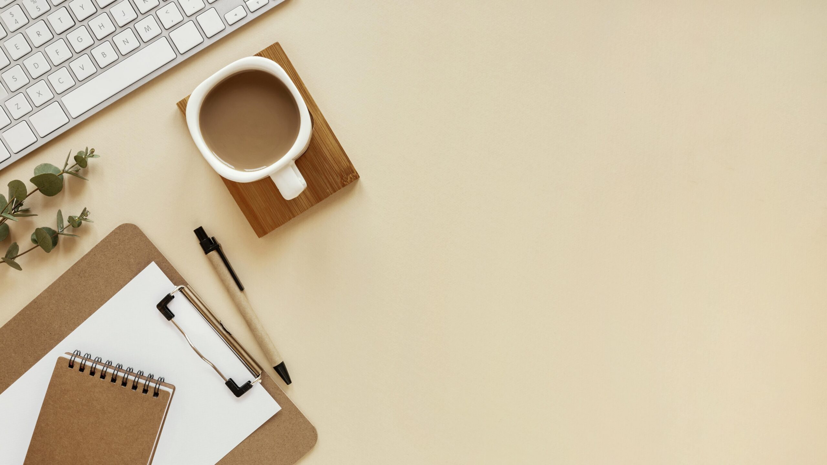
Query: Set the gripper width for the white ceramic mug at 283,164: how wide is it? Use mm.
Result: Something like 95 millimetres.
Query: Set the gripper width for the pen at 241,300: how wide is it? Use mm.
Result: Something like 9 millimetres.
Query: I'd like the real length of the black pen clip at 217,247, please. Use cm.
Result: Looks like 5.9 centimetres.
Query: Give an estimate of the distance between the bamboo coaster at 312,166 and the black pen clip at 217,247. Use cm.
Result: ~9.7 centimetres
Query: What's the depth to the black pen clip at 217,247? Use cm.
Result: Around 43.4 centimetres.
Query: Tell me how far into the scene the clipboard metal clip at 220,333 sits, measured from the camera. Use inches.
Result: I'd say 17.2 inches.
